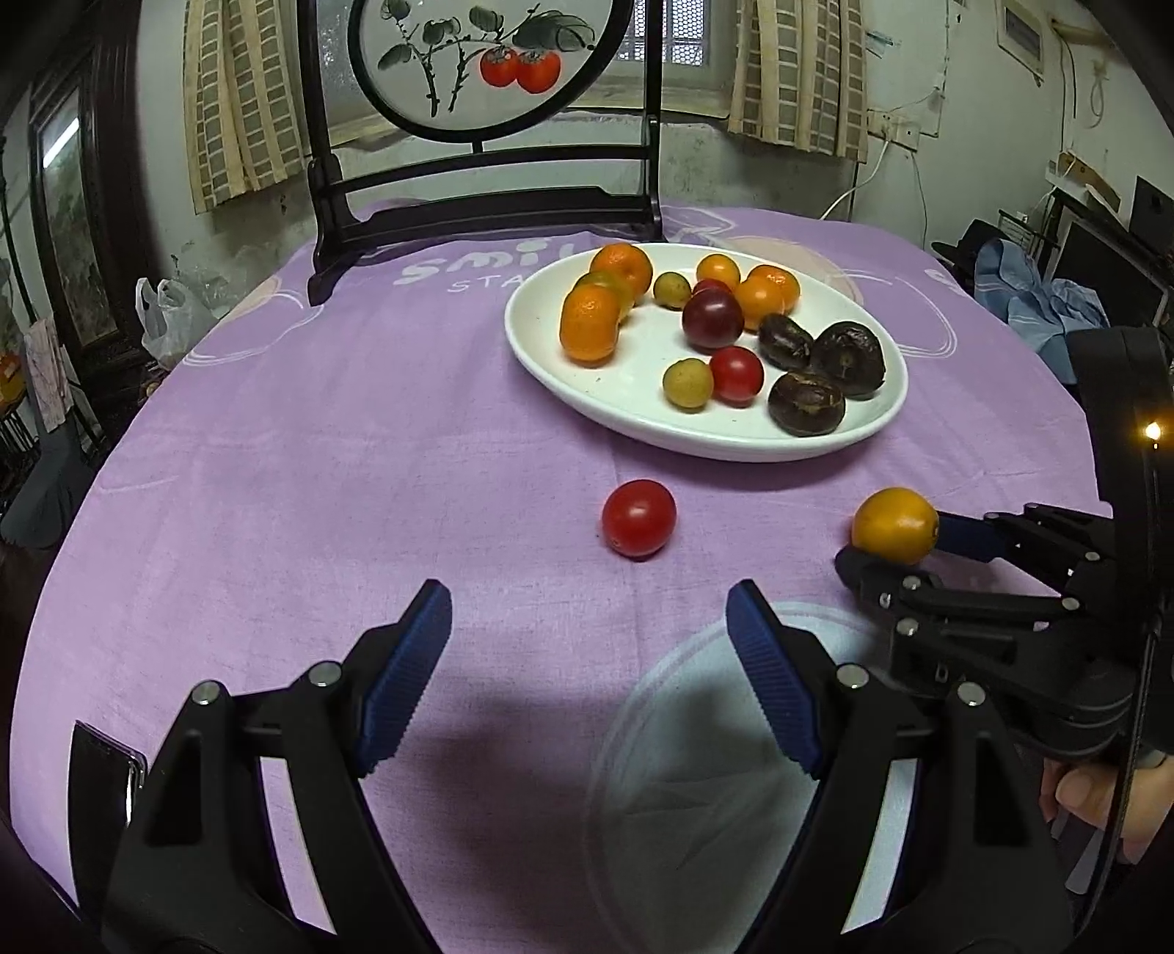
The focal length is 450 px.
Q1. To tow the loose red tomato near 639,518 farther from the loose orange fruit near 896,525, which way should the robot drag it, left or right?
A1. Left.

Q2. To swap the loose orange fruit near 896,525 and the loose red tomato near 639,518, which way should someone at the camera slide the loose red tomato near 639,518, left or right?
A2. Right.

